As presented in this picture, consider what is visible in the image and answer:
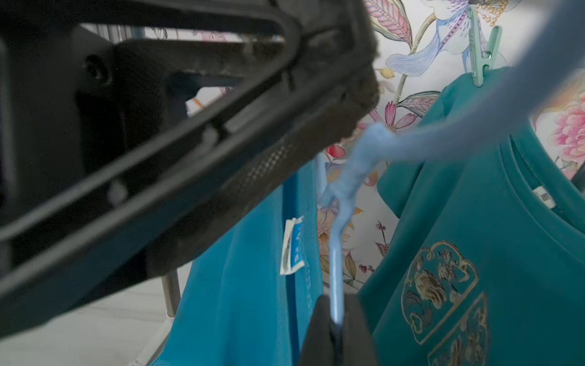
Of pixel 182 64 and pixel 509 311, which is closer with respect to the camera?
pixel 182 64

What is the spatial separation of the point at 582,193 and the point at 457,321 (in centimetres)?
15.9

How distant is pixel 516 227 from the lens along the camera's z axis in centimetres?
21.9

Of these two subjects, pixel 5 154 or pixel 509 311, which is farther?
pixel 509 311

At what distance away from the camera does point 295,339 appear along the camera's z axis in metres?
0.147

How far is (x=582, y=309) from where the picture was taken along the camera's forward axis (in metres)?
0.165

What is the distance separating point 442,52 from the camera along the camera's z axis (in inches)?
15.17

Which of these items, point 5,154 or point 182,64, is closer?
point 5,154

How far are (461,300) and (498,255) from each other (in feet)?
0.225

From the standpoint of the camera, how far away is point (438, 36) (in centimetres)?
37.7

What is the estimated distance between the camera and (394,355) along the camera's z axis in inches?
15.34

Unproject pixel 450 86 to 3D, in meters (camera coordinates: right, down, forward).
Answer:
(0.194, -0.111, 0.340)

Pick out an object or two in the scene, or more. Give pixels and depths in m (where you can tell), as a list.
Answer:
- blue hanger [580,21]
- teal t-shirt [571,305]: 0.171 m

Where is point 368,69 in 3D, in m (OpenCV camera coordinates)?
(0.014, -0.019, 0.052)

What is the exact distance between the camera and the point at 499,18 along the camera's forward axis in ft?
1.089

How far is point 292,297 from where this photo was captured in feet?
0.478

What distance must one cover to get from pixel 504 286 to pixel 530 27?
0.982ft

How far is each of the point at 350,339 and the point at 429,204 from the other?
0.322m
